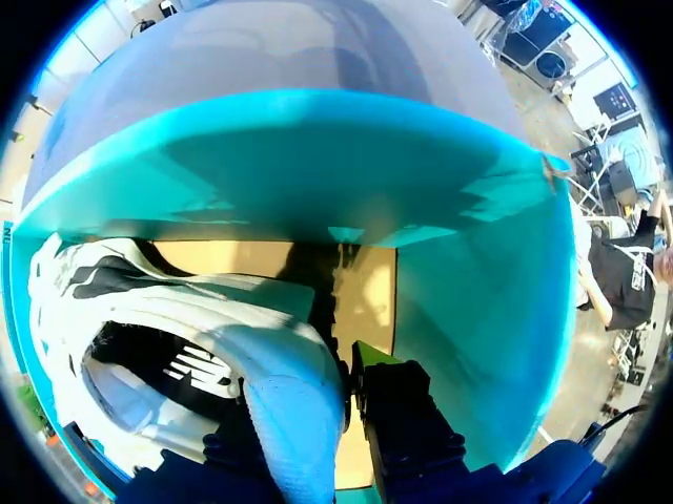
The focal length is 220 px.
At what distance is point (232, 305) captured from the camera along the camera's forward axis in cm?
7.9

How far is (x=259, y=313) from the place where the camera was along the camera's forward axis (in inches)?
3.12

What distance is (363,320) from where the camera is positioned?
0.532ft

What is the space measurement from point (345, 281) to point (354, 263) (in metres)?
0.016

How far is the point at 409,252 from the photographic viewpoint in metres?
0.144

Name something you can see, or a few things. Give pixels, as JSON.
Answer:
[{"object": "teal cardboard shoebox", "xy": [315, 159]}, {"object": "white mesh sneaker", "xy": [167, 305]}]

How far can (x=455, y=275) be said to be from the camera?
89 mm

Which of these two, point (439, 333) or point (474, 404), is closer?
point (474, 404)

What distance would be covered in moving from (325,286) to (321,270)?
1.2cm

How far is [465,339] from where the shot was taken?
7.7 centimetres

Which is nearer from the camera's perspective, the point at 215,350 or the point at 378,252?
the point at 215,350

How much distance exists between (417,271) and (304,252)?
0.081 m

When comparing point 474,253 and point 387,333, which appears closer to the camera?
point 474,253

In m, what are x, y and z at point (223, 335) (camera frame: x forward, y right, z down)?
(0.066, -0.038, 0.027)

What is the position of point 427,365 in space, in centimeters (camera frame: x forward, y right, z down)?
(10.6, 5.2, 6.1)

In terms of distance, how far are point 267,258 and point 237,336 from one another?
98 millimetres

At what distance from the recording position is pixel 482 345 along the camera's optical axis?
2.56 inches

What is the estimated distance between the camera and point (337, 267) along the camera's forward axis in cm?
16.2
